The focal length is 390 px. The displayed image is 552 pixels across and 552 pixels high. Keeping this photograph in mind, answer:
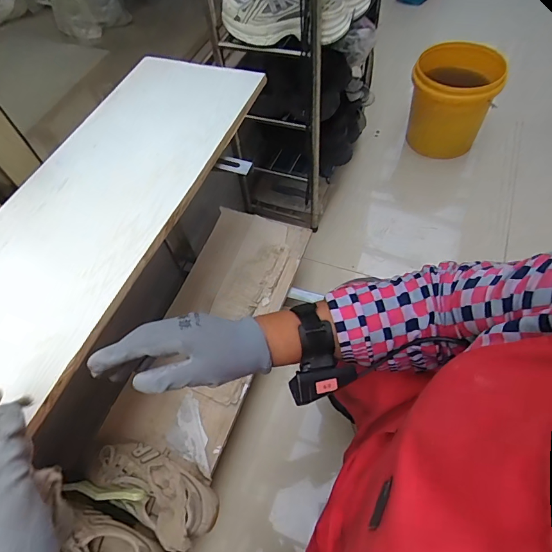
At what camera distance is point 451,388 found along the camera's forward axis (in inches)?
12.45

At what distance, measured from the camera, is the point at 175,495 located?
2.078 ft

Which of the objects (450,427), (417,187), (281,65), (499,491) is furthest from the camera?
(417,187)

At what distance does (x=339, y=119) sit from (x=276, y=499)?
1175 millimetres

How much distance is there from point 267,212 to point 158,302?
422mm

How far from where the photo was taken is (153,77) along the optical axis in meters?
0.669

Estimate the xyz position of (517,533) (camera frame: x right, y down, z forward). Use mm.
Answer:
(120, 129, 196)

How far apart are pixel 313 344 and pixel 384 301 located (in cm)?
8.6

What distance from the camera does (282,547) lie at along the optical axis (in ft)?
4.040

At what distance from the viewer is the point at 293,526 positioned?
126.2 centimetres

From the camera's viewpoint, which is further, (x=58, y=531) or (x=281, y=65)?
(x=281, y=65)

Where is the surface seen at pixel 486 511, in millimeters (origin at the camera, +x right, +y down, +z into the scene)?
(116, 129, 216)

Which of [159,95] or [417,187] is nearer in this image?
[159,95]

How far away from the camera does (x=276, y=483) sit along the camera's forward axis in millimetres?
1302

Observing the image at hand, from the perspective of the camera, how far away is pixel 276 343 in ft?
1.315

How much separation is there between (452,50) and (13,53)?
168.8cm

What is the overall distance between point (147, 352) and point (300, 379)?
155 mm

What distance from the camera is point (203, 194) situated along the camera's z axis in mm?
1045

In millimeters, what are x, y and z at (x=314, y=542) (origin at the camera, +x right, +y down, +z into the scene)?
(51, 350, 516)

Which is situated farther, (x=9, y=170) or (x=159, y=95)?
(x=159, y=95)

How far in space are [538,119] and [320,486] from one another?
133.7cm

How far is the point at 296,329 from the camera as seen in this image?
1.339 ft

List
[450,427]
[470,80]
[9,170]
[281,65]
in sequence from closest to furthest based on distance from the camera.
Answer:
[450,427], [9,170], [281,65], [470,80]
